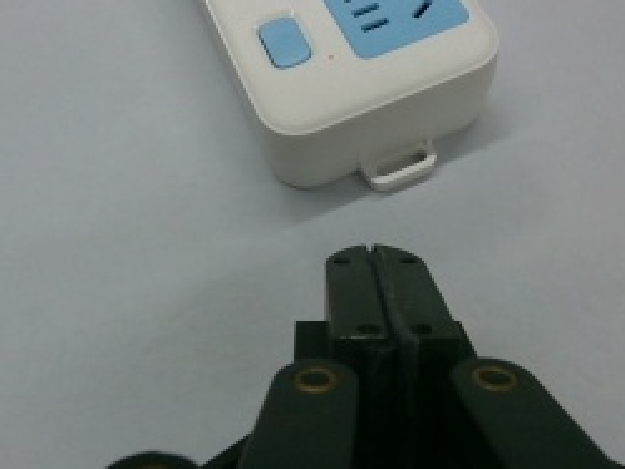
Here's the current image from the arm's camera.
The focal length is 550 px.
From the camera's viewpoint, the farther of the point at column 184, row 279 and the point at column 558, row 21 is the point at column 558, row 21.
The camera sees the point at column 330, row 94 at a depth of 0.15 metres.
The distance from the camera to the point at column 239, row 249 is 0.16 metres.
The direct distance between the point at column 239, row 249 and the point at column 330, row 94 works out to 0.05 metres.
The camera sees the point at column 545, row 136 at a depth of 0.17 metres.
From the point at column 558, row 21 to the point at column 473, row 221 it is 0.09 metres.
